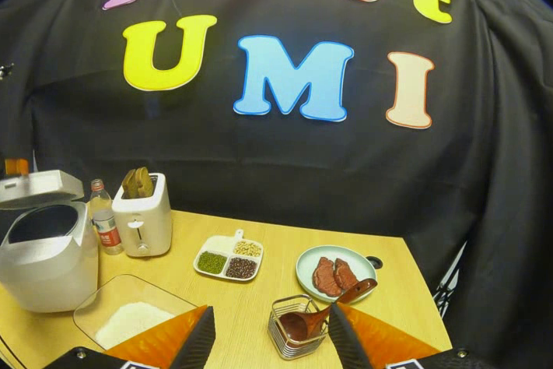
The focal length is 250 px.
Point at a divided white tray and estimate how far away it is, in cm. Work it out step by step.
Location: (218, 244)
Opposite edges: (201, 247), (261, 260)
Span in the image = sqrt((261 - 201)^2 + (260 - 247)^2) = 61 px
Physical span ≈ 15.7 cm
Distance = focal length * physical span / span in the image = 250 * 15.7 / 61 = 64.3 cm
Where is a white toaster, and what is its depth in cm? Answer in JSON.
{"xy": [142, 215], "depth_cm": 51.2}
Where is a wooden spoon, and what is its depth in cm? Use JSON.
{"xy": [298, 322], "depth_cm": 36.2}
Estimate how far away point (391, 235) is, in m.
0.86
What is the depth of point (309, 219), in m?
0.85
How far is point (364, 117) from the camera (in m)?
0.68
